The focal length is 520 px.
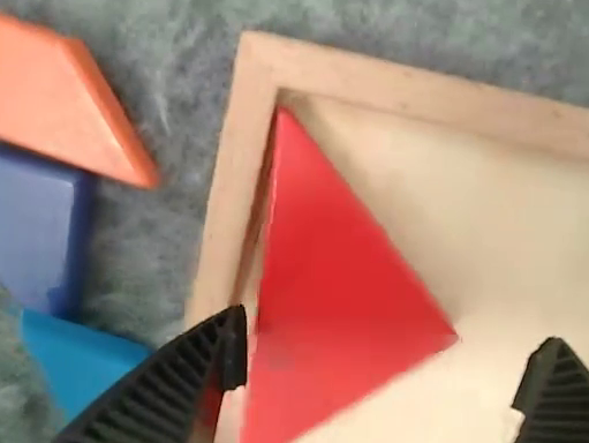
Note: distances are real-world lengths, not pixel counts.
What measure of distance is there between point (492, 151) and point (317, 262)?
0.05 metres

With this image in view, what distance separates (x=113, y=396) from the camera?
0.09 metres

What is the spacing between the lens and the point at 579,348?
0.14 m

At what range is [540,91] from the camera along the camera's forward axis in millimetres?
120

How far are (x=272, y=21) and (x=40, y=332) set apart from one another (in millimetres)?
94

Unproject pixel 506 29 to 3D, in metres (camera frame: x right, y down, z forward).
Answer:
(0.047, -0.042, 0.117)

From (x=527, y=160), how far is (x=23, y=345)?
5.54 inches

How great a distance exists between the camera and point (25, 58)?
121mm

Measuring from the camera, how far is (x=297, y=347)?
13.7cm

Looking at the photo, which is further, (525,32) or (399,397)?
(399,397)

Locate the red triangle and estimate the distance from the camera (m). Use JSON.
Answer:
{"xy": [329, 300], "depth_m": 0.133}

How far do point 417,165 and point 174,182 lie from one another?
6.0 centimetres

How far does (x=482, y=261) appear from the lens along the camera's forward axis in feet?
0.42

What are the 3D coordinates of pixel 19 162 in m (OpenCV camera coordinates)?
(-0.068, -0.015, 0.129)

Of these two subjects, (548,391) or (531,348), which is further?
(531,348)

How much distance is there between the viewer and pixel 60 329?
131 millimetres

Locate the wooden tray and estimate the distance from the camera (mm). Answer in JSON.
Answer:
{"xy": [414, 87], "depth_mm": 115}

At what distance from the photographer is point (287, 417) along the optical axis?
0.464 feet
